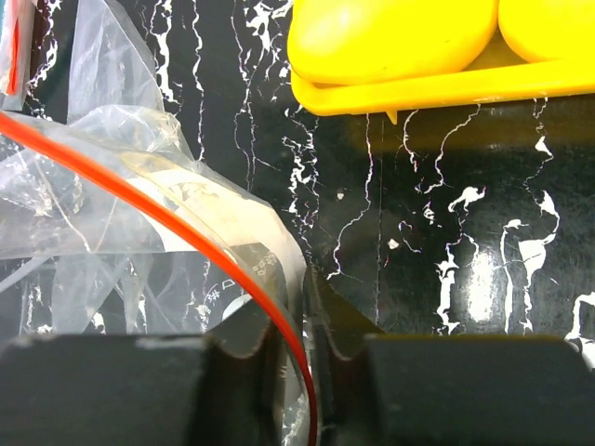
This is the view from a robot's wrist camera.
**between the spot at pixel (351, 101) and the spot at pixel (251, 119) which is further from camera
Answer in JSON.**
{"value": "spot at pixel (251, 119)"}

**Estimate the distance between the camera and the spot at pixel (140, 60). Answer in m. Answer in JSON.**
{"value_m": 0.325}

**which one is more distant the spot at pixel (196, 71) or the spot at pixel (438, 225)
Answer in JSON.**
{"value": "spot at pixel (196, 71)"}

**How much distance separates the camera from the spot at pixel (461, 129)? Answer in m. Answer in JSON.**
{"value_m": 0.224}

